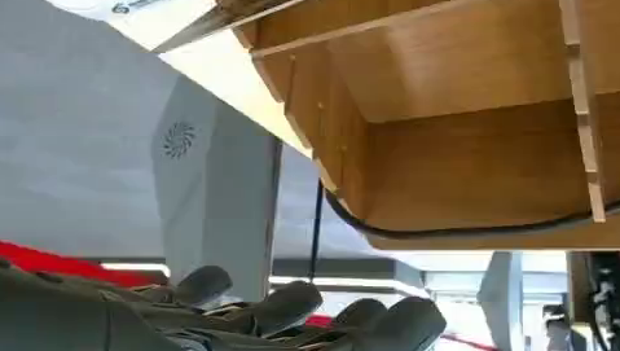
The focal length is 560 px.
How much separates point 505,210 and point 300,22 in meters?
0.11

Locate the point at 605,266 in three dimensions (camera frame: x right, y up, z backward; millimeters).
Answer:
(908, -281, -1780)

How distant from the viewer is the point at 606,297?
5.768 ft

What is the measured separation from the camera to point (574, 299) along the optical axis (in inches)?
80.53

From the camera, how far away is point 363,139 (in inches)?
10.41

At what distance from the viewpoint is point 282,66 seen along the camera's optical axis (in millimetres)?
206

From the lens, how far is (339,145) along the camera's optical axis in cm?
24.3

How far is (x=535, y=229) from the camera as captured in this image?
21.4cm

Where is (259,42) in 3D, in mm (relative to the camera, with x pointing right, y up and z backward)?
(-17, 45, -189)

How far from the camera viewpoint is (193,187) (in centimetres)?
117.2

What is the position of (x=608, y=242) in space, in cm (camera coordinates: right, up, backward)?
(10.8, -2.4, -20.9)

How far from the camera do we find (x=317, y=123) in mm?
227

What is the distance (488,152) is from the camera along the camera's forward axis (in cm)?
23.8
